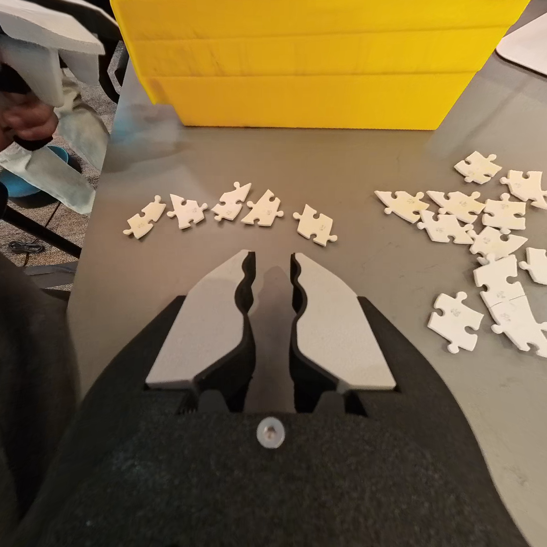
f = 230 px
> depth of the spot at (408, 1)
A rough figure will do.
14 cm
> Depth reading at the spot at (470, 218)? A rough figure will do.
18 cm
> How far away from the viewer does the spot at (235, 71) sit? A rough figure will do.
20 cm
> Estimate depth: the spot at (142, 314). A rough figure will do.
17 cm
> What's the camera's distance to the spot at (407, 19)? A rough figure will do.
15 cm
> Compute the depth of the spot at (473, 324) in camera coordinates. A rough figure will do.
15 cm
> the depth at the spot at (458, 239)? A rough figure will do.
17 cm
